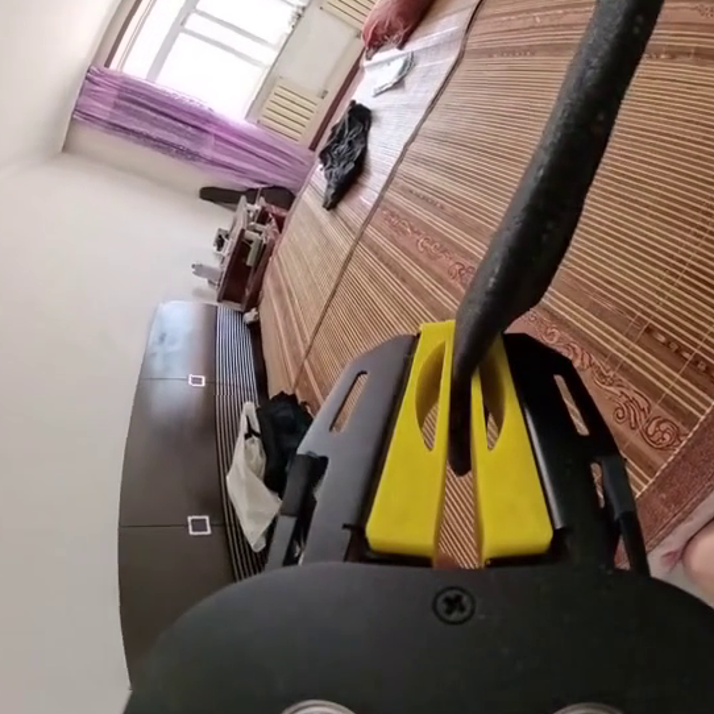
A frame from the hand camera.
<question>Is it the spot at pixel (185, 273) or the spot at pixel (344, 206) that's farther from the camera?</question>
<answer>spot at pixel (185, 273)</answer>
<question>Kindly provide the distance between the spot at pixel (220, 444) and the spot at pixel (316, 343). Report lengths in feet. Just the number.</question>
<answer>2.4</answer>
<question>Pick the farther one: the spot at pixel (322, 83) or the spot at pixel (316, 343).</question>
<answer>spot at pixel (322, 83)</answer>
